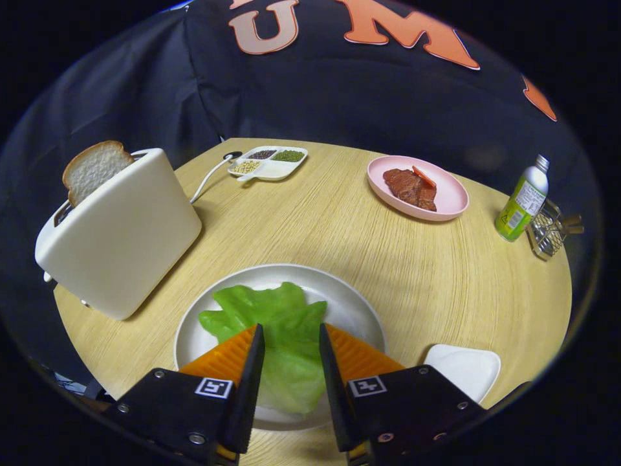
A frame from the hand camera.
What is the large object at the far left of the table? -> It is a white toaster with a slice of bread sticking out.
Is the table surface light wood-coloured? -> Yes, the table has a light wood-grain surface.
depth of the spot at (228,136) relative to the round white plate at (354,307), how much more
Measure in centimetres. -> 63.4
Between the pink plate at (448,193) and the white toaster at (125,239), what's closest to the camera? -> white toaster
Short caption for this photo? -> Robot gripper over a table of food
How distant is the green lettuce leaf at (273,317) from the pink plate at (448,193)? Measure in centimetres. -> 39.3
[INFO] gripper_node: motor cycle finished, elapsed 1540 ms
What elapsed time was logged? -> 1540 ms
